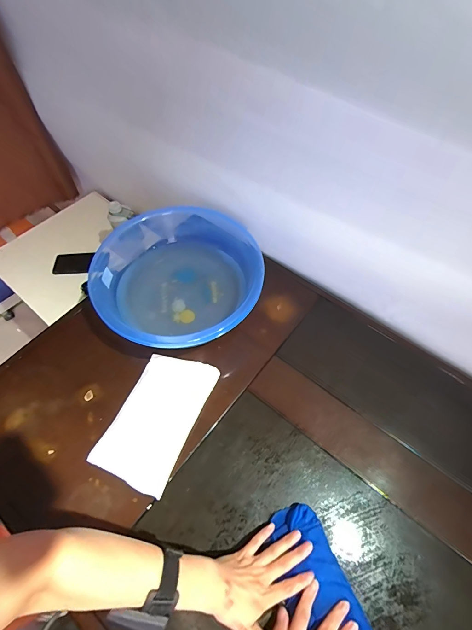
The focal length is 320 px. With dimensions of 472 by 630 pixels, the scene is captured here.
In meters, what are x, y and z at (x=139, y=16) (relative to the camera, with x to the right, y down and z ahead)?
(-0.281, -0.863, 0.928)

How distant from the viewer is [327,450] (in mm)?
542

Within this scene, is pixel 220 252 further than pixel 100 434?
Yes

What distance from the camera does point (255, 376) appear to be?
23.98 inches

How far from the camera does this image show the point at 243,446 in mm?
541

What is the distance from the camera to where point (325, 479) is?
1.708ft

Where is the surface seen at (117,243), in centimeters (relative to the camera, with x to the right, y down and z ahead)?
(-23.9, -14.4, 64.6)

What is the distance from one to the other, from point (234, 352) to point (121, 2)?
100.4cm

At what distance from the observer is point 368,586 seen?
0.454 meters

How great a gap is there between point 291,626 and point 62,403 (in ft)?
1.583

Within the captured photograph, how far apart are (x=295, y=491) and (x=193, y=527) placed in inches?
6.54

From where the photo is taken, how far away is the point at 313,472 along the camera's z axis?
0.525 metres

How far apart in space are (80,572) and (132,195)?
1317 millimetres

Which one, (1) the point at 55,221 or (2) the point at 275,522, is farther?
(1) the point at 55,221

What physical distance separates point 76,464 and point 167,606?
10.77 inches

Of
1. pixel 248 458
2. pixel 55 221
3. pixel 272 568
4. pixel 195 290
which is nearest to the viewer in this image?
pixel 272 568

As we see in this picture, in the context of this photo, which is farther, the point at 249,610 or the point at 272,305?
the point at 272,305

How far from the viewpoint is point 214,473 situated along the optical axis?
1.712 ft

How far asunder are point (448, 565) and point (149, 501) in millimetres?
447

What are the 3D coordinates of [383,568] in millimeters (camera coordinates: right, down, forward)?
(213, 367, 464)

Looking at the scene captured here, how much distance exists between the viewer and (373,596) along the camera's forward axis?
0.449 metres

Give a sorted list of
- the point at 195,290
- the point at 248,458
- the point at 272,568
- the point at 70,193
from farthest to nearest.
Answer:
the point at 70,193
the point at 195,290
the point at 248,458
the point at 272,568

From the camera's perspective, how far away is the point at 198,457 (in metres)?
0.534
